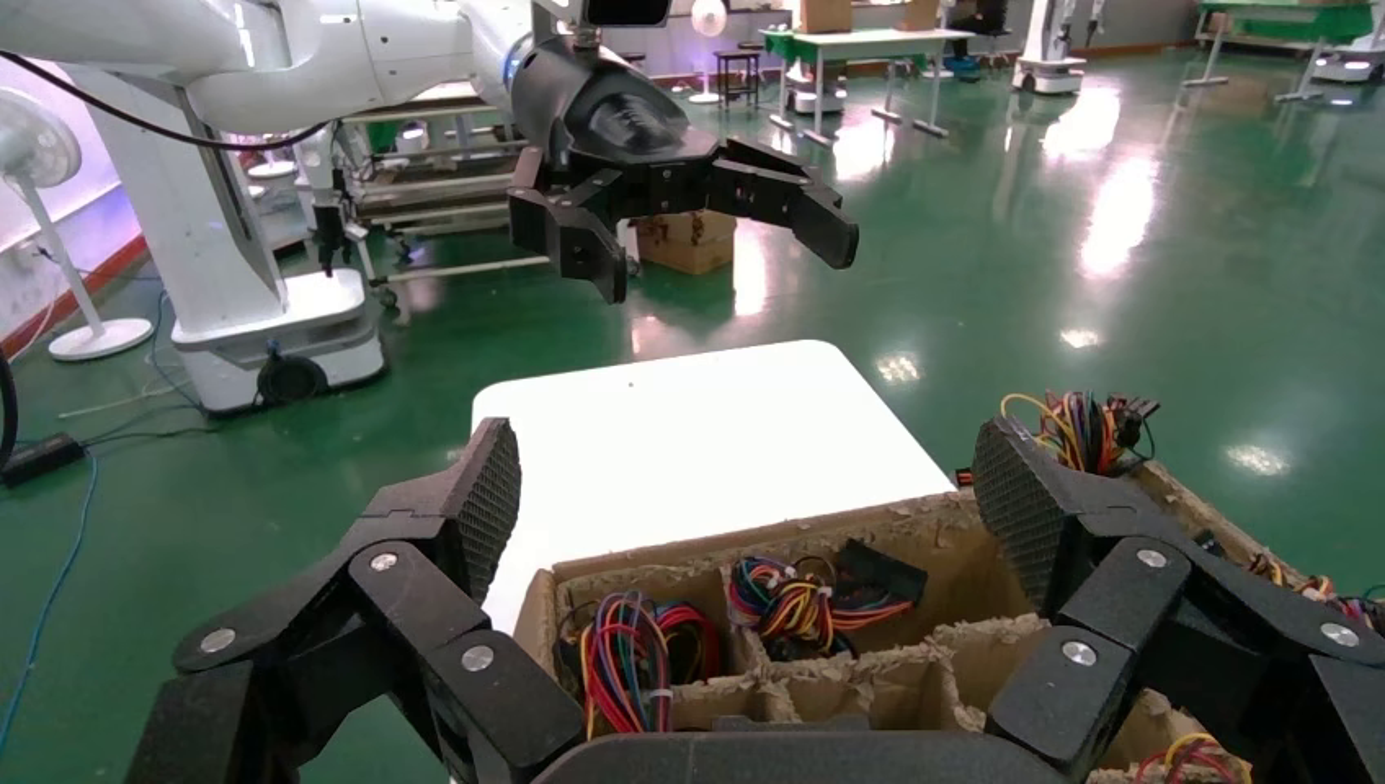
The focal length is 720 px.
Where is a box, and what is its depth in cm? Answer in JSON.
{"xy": [690, 237], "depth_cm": 298.2}
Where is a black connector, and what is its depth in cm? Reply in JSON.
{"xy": [868, 570], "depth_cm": 41.6}
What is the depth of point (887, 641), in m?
0.440
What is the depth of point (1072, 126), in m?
4.978
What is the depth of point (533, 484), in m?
0.885
